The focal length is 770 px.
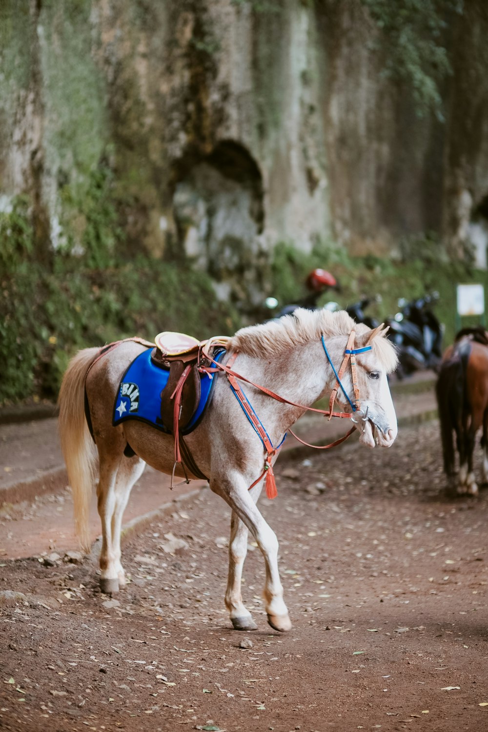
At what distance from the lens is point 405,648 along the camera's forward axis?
15.1 ft

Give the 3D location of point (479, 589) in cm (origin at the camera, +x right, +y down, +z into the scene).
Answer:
(179, 170, 587)

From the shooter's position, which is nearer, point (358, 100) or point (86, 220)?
point (86, 220)

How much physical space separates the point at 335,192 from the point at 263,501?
39.3ft

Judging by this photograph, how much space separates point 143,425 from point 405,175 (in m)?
16.9

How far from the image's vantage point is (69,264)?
494 inches

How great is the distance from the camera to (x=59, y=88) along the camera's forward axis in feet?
40.2

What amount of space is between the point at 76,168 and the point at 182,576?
28.3ft

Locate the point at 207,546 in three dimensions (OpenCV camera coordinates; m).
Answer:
(-0.33, 1.62, 6.92)

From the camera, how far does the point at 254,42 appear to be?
598 inches

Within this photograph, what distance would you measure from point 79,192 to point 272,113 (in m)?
5.03

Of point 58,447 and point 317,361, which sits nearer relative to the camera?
point 317,361

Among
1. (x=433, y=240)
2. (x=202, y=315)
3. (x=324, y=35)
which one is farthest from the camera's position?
(x=433, y=240)

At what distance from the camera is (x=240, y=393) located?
4.83 metres

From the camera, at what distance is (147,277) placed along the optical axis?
14.0 metres

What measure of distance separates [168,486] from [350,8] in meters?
14.2

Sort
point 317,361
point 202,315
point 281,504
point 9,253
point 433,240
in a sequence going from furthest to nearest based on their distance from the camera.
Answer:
point 433,240 → point 202,315 → point 9,253 → point 281,504 → point 317,361

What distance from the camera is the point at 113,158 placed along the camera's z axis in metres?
13.7

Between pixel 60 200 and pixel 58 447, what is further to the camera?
pixel 60 200

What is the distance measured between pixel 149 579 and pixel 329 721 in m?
2.57

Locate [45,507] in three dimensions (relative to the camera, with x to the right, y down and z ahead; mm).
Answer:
(-1884, 1342, 7316)

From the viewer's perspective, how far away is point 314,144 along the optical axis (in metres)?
17.6

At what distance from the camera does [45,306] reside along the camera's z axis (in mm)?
11594
